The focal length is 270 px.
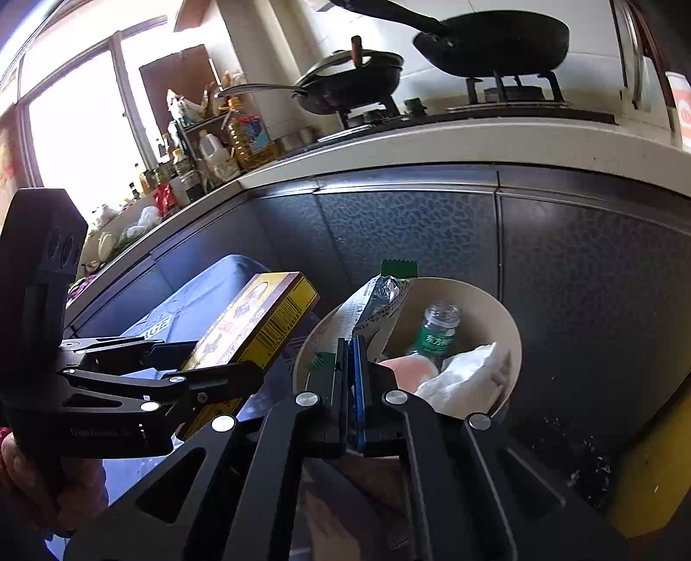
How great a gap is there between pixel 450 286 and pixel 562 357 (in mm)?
231

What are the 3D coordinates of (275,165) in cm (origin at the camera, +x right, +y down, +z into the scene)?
(-16.6, -27.1, 55.5)

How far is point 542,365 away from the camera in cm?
32.7

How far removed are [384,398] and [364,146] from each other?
1.149 ft

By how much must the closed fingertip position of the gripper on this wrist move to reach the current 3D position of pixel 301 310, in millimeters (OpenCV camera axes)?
(-28, -20, 27)

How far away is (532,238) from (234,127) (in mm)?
1053

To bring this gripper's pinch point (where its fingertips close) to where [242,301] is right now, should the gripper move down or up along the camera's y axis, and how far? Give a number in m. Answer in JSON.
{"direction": "up", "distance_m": 0.024}

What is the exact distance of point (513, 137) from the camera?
0.632ft

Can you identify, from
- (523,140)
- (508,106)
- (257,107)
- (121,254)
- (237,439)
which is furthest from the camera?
(257,107)

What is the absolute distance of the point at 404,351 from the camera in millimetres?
329

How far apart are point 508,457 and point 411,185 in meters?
0.352

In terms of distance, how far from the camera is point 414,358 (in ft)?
0.746

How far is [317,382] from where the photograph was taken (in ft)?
0.302

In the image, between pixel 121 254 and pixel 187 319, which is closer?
pixel 187 319

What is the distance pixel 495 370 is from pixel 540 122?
240 mm

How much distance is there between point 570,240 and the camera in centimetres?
21.3

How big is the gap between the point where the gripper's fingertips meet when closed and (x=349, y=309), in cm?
2.6

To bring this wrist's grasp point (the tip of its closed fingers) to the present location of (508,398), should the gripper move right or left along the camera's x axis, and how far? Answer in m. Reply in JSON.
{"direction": "right", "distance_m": 0.114}

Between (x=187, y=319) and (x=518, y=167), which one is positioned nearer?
(x=518, y=167)

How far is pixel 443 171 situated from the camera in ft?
0.975

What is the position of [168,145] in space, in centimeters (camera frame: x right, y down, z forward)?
(-89.0, -68.4, 96.4)

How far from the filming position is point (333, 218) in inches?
21.13

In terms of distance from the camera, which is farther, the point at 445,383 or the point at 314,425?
the point at 445,383

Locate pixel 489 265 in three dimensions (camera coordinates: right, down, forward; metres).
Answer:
(0.190, -0.024, 0.323)

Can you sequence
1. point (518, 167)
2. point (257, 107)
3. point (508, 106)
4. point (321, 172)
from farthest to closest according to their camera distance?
point (257, 107) → point (321, 172) → point (508, 106) → point (518, 167)

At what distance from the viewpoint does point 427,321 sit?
0.932 feet

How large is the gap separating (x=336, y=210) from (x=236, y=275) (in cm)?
24.0
